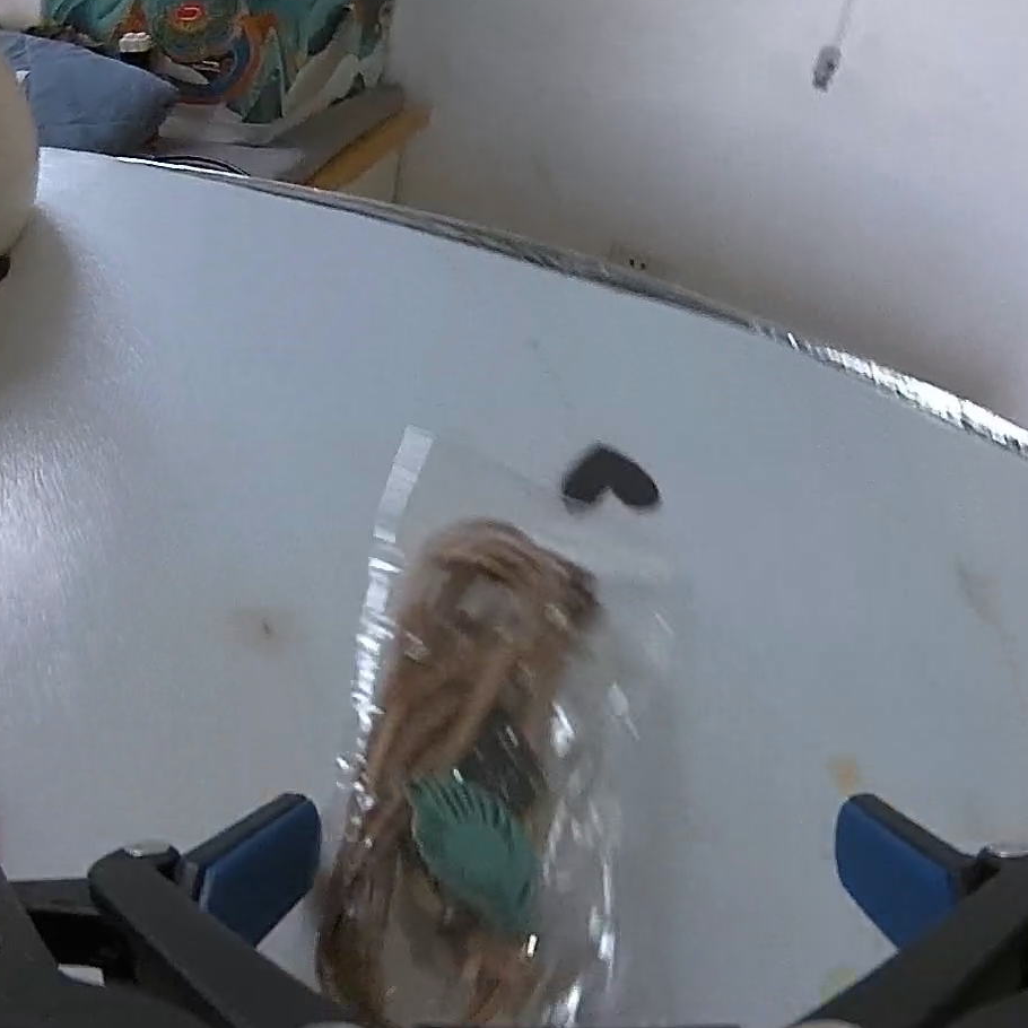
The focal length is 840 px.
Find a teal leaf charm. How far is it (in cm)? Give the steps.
Location: (476, 854)
Edges: (422, 779), (530, 925)
Apparent size = sqrt((530 - 422)**2 + (925 - 779)**2) = 182 px
Real size ~ 3.0 cm
Depth = focal length * real size / apparent size = 840 * 3.0 / 182 = 13.8 cm
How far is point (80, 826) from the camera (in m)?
0.147
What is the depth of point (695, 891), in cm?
17.3
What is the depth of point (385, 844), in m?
0.133
